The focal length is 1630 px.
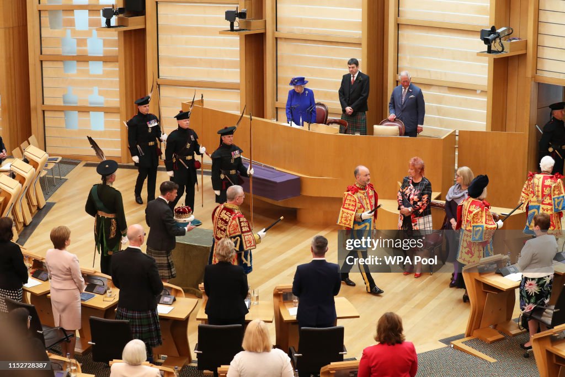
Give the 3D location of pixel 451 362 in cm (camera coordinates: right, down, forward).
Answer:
(154, 158, 1489)

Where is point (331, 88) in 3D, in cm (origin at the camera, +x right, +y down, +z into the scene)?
(77, -158, 2586)

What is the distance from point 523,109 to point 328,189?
2.85 m

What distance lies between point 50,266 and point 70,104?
15.7m

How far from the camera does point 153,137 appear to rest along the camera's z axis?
23891 mm

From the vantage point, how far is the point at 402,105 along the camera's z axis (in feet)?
76.3

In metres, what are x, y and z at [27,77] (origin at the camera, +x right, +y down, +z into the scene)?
(-4.72, -2.07, 30.28)

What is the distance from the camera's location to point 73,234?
21922 mm

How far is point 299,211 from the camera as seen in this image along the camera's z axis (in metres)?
23.0

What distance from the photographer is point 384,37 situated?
25.3 m

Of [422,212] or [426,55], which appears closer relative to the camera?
[422,212]

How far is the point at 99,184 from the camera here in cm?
1706

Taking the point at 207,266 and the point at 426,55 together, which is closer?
the point at 207,266

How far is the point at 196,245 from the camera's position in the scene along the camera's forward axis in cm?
1767

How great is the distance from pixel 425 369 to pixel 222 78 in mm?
13895

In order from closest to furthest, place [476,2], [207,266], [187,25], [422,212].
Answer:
[207,266], [422,212], [476,2], [187,25]

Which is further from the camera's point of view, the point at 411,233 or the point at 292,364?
the point at 411,233

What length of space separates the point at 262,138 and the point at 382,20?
3133 mm

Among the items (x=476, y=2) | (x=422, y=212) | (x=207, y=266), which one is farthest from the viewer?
(x=476, y=2)

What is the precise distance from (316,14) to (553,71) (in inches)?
214

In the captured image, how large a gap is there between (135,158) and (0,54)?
6.34 metres

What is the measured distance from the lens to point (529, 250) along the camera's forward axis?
574 inches

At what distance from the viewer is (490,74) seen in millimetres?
21906
